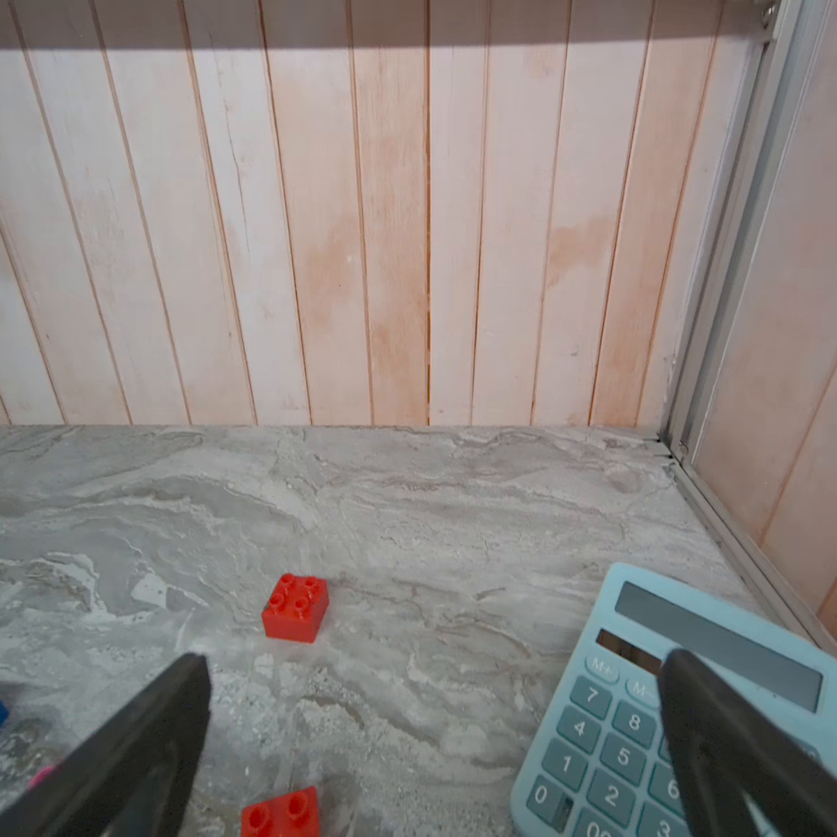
Q: How far is the pale blue calculator at (597, 786) in front of your fingers, counting only the direction they point (m)?
A: Looking down the gripper's axis, the fingertips are behind the pale blue calculator at (597, 786) by 0.057 metres.
Q: how much to nudge the hand left or right for the pale blue calculator at (597, 786)
(Unit: m)
A: The arm's lateral step to align the jaws with the pale blue calculator at (597, 786) is 0.071 metres right.
Q: In the camera on the hand, the pale blue calculator at (597, 786) is how much up or down from the gripper center line (m)?
A: The TCP, moving up or down in the tool frame to center on the pale blue calculator at (597, 786), needs to go 0.149 metres down.
